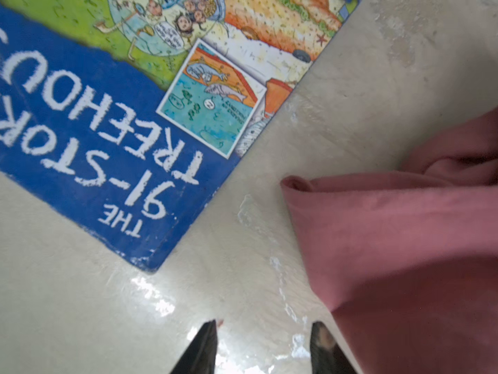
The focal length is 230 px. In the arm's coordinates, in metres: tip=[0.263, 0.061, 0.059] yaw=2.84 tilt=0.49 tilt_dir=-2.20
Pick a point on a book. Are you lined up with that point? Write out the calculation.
Book: pixel (87, 126)
Going straight down, the gripper lands at: (247, 291)
Error right in the picture ≈ -0.074 m
Error up in the picture ≈ 0.082 m
Picture right, in the arm's axes = (cos(yaw), sin(yaw)) = (cos(2.84), sin(2.84)) = (-0.955, 0.297)
Picture up, in the arm's axes = (-sin(yaw), cos(yaw)) = (-0.297, -0.955)
Move = error right × picture right + error up × picture up = -0.074 × (-0.955, 0.297) + 0.082 × (-0.297, -0.955) = (0.046, -0.100) m
New position = tip + move = (0.263, 0.061) + (0.046, -0.100) = (0.309, -0.039) m
Distance to move = √(0.046² + (-0.100)²) = 0.110 m
Lined up (within 0.02 m)? 0.110 ≥ 0.02, so no
